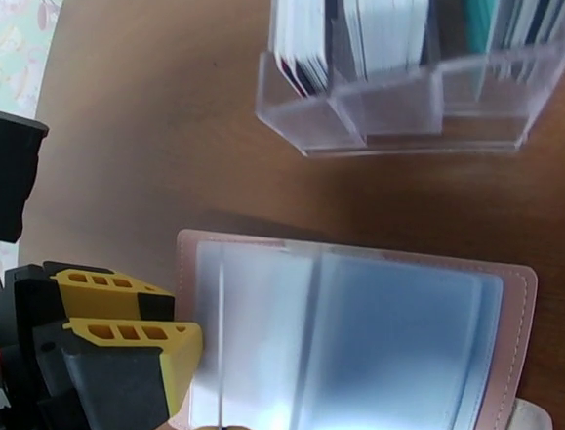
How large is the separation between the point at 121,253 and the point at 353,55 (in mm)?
236

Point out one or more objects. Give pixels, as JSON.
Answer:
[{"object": "clear plastic slotted rack", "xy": [419, 98]}]

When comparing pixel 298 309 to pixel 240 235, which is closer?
pixel 298 309

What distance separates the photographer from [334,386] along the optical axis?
5.98 inches

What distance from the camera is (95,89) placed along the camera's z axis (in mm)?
352

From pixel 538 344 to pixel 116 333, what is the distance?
0.150 m

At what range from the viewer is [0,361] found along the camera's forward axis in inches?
4.37

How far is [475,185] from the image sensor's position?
5.02 inches

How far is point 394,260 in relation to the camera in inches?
5.72

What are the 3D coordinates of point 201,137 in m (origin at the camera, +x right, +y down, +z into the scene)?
(-0.045, -0.044, 0.228)

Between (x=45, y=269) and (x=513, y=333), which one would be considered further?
(x=45, y=269)

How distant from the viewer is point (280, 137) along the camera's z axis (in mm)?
189

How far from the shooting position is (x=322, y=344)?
0.158m

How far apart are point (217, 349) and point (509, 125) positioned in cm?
16.8

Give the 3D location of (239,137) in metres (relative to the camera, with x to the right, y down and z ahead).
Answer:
(-0.022, -0.039, 0.207)

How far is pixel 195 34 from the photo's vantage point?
9.63 inches

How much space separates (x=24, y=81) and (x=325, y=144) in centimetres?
60.6

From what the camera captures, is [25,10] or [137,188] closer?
[137,188]
